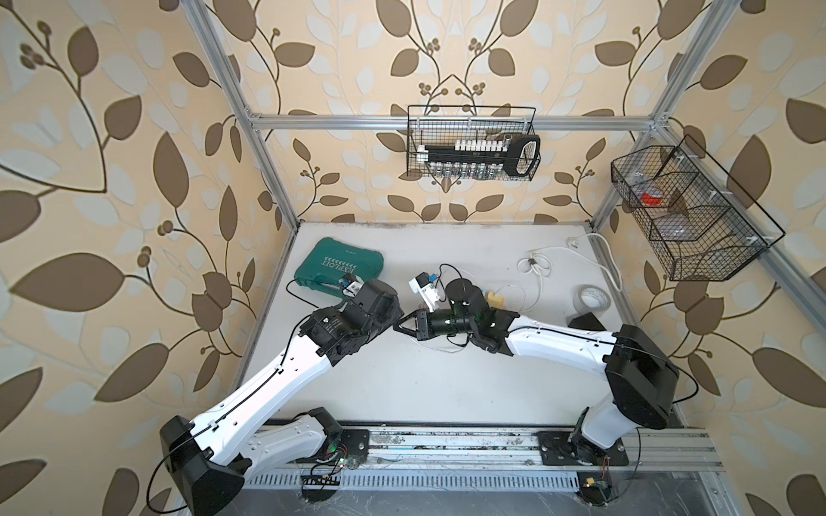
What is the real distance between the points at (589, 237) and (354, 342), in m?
1.034
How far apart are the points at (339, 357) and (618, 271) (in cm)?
104.6
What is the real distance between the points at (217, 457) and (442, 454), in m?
0.514
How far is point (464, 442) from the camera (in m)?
0.763
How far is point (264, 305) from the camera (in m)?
1.062
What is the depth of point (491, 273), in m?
1.084
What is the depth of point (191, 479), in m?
0.368
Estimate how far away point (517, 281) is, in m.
1.079
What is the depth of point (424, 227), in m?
1.228
